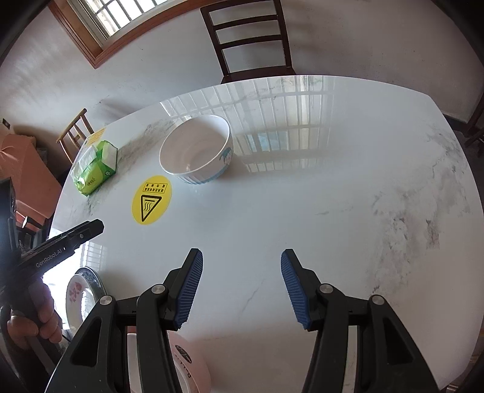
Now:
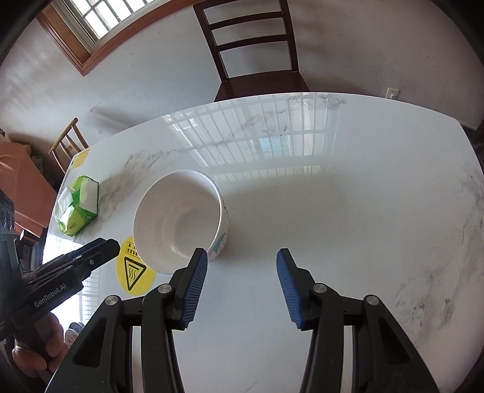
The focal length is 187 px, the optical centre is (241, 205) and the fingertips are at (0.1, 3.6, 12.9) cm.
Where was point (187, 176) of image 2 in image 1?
[202, 120]
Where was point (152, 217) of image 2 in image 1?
[174, 151]
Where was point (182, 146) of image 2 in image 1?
[193, 114]
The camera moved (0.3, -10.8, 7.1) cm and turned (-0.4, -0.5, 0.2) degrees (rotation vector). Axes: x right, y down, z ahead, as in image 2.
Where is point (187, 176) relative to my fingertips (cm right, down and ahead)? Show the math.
Match in image 1: (202, 120)
Lens distortion: too large to triangulate
Depth by eye ≈ 20.6 cm
Right of the camera ≈ -6.2 cm
Down from the camera ≈ -3.3 cm
Offset = (right, down, depth) − fingertips = (-6.2, -3.3, 20.6) − (0.1, 3.6, 12.9) = (-6.3, -6.9, 7.7) cm
Would closing now pinch that exact spot? no
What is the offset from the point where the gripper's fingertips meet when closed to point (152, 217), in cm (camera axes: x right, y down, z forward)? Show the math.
Match in image 1: (174, 151)
Lens distortion: too large to triangulate
Depth by eye ≈ 21.4 cm
Right of the camera ≈ -11.1 cm
Down from the camera ≈ 1.6 cm
Offset = (right, down, depth) − fingertips = (-11.1, 1.6, 21.4) − (0.1, 3.6, 12.9) = (-11.2, -2.0, 8.5) cm
Would closing now pinch that exact spot? no
